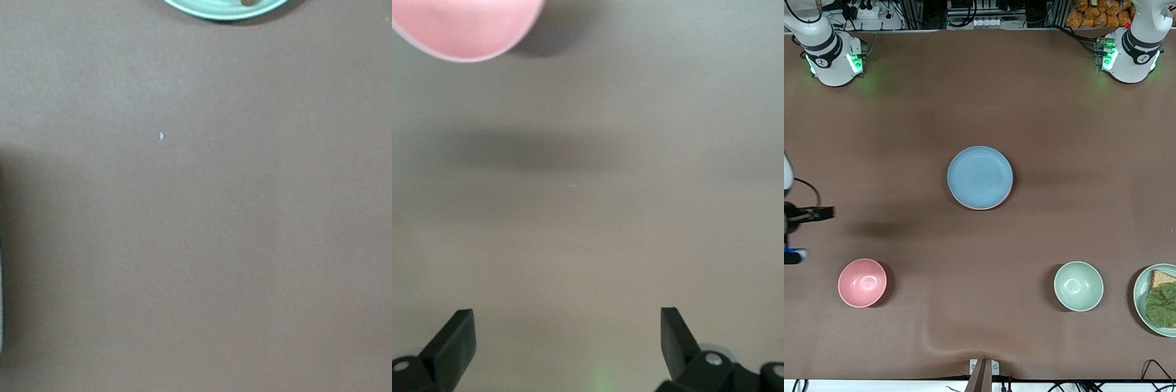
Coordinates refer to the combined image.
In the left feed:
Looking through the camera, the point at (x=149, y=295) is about 64 cm away.
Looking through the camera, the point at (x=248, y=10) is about 59 cm away.
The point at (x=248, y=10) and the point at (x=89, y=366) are 38 cm apart.
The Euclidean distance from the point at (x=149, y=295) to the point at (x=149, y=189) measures 11 cm.
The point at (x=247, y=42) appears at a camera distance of 61 cm.
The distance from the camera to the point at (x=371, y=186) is 60 cm.
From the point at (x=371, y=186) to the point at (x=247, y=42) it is 18 cm.
